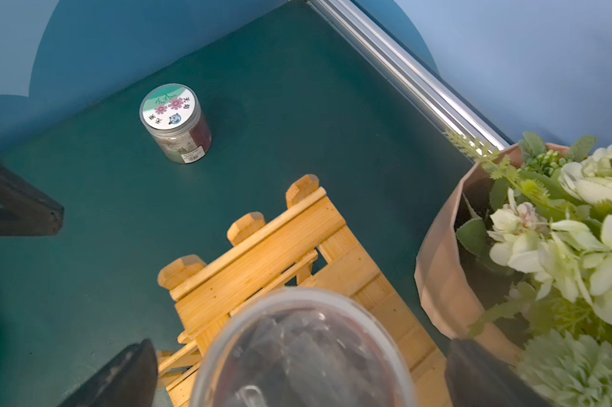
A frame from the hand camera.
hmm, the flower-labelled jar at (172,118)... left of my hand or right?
Left, judging by the image.
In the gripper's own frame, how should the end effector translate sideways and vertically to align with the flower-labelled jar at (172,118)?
It's 18.3 cm left and 3.8 cm down in the gripper's frame.
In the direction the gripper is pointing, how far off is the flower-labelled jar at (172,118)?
38.2 cm more.
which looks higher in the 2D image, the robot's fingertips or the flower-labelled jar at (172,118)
The flower-labelled jar at (172,118) is higher in the 2D image.
